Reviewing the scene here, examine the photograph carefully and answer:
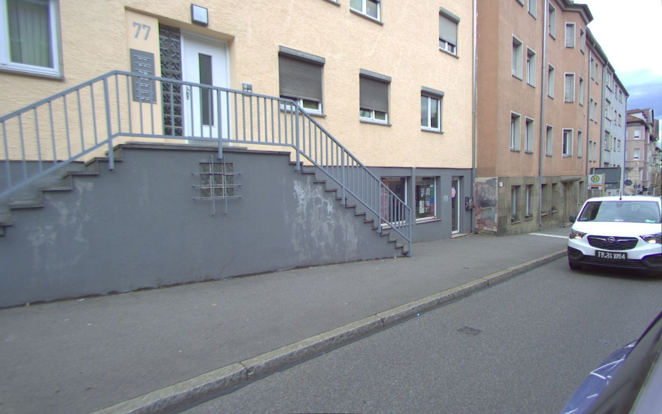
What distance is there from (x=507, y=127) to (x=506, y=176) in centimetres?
194

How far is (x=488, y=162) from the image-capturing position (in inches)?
529

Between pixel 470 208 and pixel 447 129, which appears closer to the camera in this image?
pixel 447 129

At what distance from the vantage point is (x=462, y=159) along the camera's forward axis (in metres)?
13.0

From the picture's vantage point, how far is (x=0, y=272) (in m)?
3.91

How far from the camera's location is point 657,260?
274 inches

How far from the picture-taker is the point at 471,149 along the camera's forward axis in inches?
528

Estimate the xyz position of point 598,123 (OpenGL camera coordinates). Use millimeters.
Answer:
(21491, 6056, -27073)

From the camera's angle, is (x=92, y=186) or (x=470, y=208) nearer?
(x=92, y=186)

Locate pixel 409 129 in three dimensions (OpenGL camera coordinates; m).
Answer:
(2.62, 2.22, -10.82)

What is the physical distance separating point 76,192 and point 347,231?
190 inches

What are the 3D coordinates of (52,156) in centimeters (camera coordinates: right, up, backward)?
(-416, 68, -520)

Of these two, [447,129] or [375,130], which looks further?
[447,129]

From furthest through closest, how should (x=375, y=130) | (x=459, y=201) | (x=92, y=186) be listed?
(x=459, y=201), (x=375, y=130), (x=92, y=186)

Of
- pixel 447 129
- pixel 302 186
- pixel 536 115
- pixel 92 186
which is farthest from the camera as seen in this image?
pixel 536 115

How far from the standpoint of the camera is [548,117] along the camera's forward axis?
57.4ft

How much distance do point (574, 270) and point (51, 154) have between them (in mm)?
10482

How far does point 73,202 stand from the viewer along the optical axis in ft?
14.2

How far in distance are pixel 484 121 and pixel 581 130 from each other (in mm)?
10788

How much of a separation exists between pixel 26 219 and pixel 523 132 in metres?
16.7

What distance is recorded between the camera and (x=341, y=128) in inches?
353

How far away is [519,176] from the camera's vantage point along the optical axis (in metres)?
14.6

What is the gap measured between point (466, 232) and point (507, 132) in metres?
4.25
